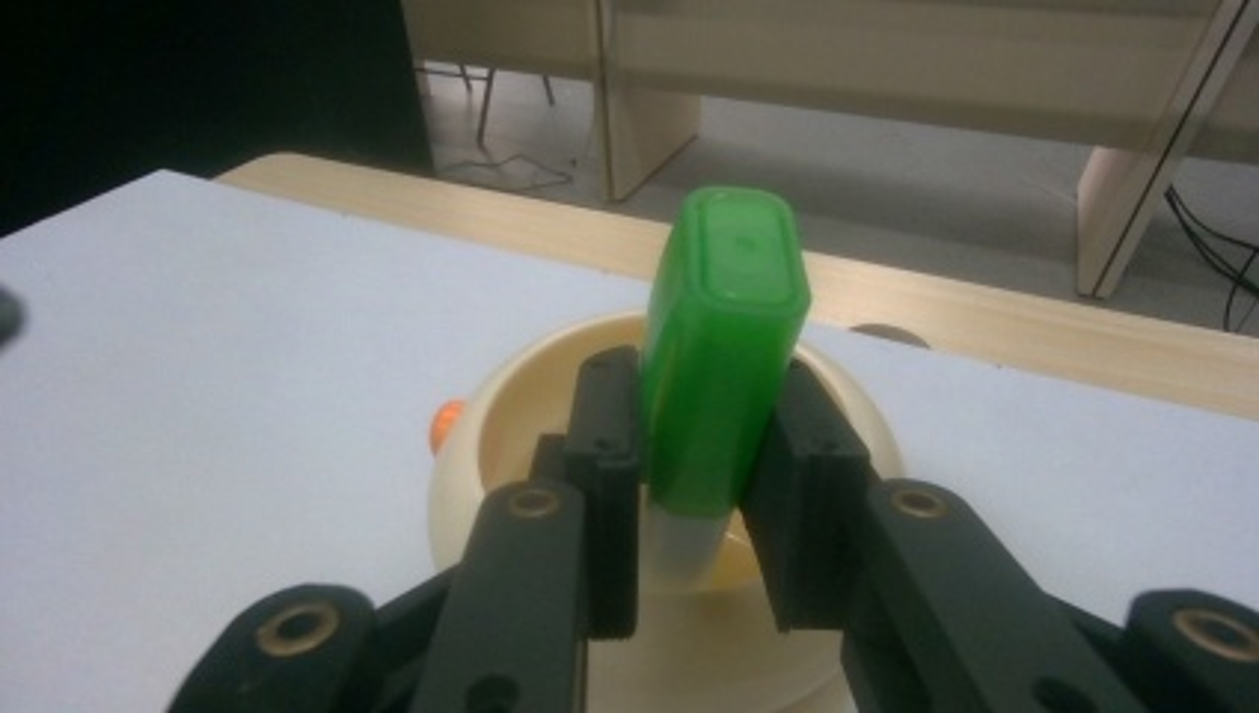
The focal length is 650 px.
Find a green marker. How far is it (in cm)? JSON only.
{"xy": [728, 307], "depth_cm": 7.3}
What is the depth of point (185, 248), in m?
0.40
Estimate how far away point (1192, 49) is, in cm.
106.3
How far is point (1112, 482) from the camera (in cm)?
23.9
